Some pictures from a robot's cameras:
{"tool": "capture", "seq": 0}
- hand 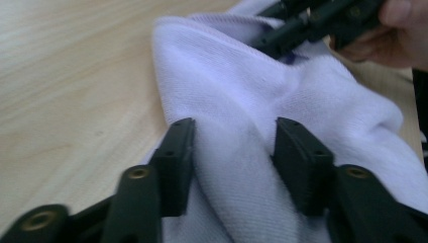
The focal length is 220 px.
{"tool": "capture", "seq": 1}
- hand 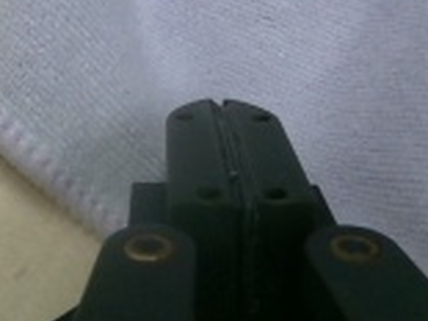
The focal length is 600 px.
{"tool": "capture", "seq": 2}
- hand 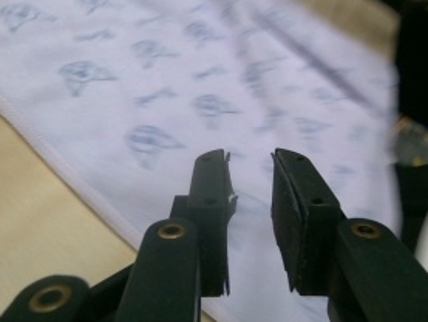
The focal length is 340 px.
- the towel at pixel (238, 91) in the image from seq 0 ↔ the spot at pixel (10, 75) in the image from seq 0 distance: 13 cm
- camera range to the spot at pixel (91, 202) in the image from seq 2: 16 cm
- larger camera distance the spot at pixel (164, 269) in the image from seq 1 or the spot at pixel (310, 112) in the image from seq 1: The spot at pixel (310, 112) in the image from seq 1
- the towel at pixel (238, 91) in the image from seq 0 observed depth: 12 cm
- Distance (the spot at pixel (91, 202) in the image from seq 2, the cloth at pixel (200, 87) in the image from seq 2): 11 cm
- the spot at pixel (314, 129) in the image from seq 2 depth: 25 cm
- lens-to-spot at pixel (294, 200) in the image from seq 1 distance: 8 cm
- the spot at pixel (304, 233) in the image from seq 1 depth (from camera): 8 cm
